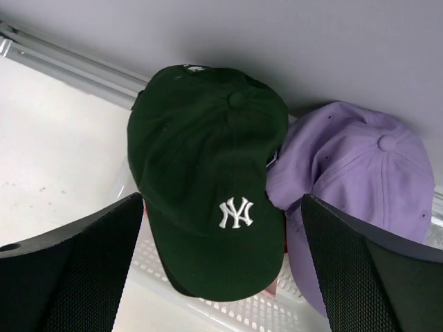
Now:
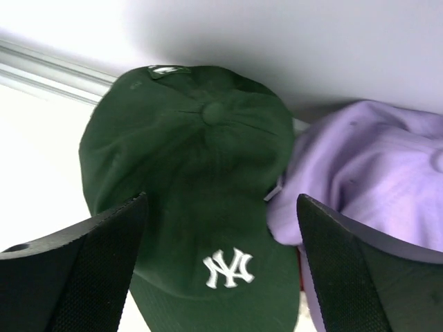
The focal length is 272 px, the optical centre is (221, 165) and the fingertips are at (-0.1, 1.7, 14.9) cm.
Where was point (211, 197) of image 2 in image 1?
[231, 157]
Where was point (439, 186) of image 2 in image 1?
[382, 160]
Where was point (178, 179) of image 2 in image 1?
[206, 145]
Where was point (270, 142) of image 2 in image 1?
[272, 123]
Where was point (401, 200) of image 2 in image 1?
[357, 168]
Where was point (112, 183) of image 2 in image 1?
[159, 145]
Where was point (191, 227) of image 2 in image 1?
[215, 178]
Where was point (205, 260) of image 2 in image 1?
[221, 205]
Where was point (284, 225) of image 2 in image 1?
[277, 188]
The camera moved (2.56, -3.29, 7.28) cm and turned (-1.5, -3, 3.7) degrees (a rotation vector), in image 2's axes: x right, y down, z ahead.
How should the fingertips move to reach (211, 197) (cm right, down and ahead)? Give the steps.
In image 1: (231, 157)
Lens distortion: small
Corrected for the turn = (231, 157) rotated by (1.5, 3, -3.7) degrees = (245, 149)
Parallax in y = 149 - 197 = -48 px
Pixels from centre = 149 - 165 = -16 px
Depth = (focal length * move down - pixels from centre * move ahead) / parallax = (272 * (-3.29) - (-16) * 7.28) / (-48) = (-894.88 - (-116.48)) / (-48) = -778.4 / (-48) = 16.2 cm
Right of the camera = (x - centre x) * depth / focal length = (211 - 221) * 16.2 / 272 = -0.6 cm
Down from the camera = (y - centre y) * depth / focal length = (197 - 165) * 16.2 / 272 = 1.9 cm
From the fingertips = (right, down, depth) - fingertips = (-0.6, 1.9, 16.2) - (-0.1, 1.7, 14.9) = (-0.5, 0.2, 1.3) cm
Between the fingers? maybe
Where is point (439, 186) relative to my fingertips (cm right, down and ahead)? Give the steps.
In image 1: (382, 160)
Lens distortion: small
Corrected for the turn = (382, 160) rotated by (1.5, 3, -3.7) degrees = (401, 141)
Parallax in y = 141 - 186 = -45 px
Pixels from centre = 141 - 165 = -24 px
Depth = (focal length * move down - pixels from centre * move ahead) / parallax = (272 * (-3.29) - (-24) * 7.28) / (-45) = (-894.88 - (-174.72)) / (-45) = -720.16 / (-45) = 16.0 cm
Right of the camera ≈ 13.2 cm
Down from the camera ≈ 1.3 cm
From the fingertips = (right, down, depth) - fingertips = (13.2, 1.3, 16.0) - (-0.1, 1.7, 14.9) = (13.3, -0.4, 1.1) cm
Between the fingers? no
